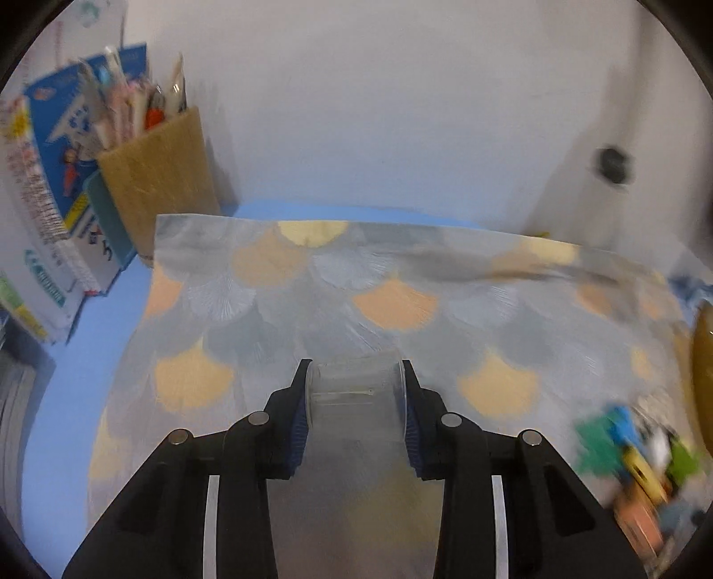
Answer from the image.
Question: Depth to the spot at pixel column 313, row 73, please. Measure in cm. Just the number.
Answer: 18.9

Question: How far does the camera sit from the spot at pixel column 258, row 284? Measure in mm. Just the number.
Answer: 185

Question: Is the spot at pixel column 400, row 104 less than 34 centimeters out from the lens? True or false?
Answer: true

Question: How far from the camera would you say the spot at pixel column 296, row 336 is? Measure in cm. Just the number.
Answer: 16.0

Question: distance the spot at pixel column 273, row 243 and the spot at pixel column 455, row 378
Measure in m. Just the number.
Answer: 0.161

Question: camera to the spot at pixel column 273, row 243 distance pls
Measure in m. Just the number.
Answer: 0.205

